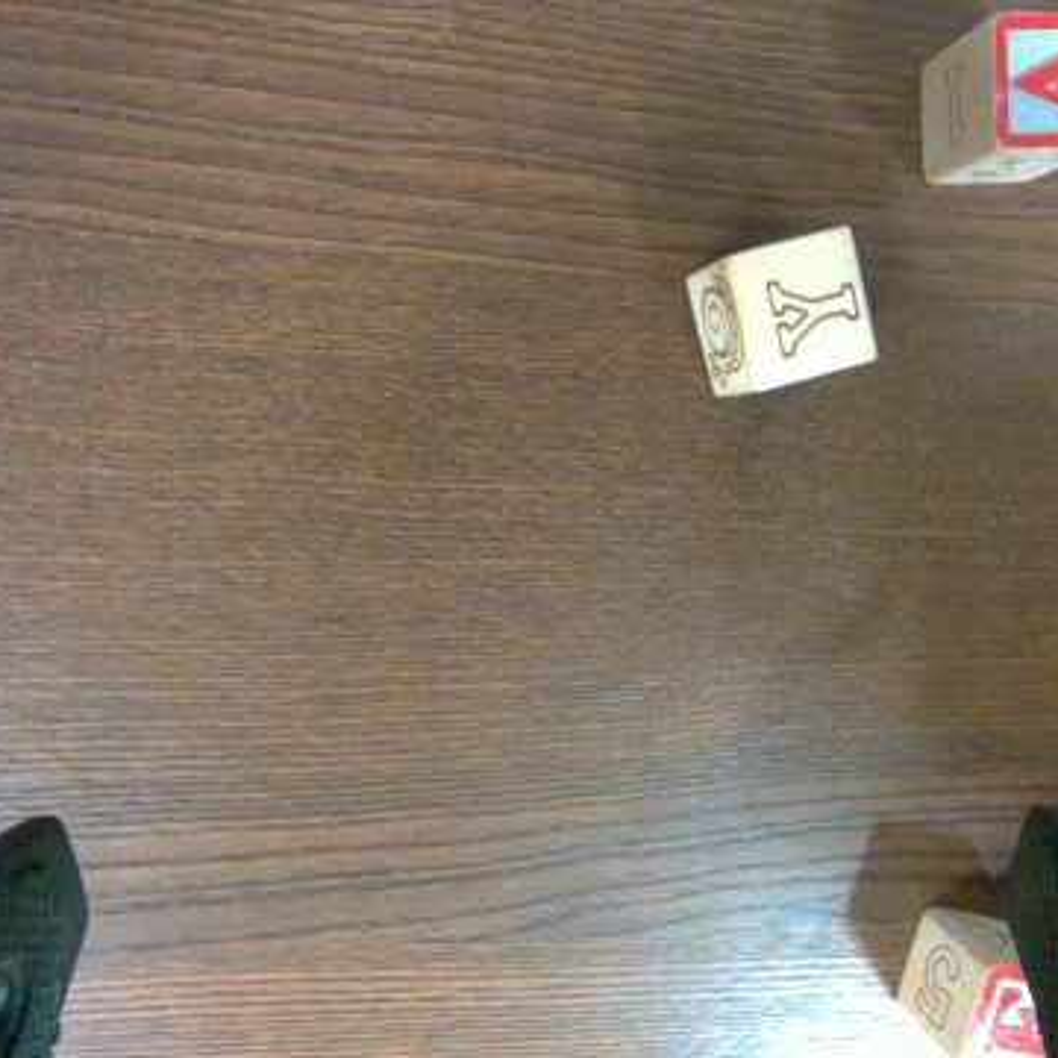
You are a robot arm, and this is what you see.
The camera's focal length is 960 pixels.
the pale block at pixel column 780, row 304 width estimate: 3.7 centimeters
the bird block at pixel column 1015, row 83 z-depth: 21.0 centimeters
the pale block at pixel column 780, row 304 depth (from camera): 20.7 centimeters
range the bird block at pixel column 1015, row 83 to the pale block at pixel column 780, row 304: 7.3 centimeters
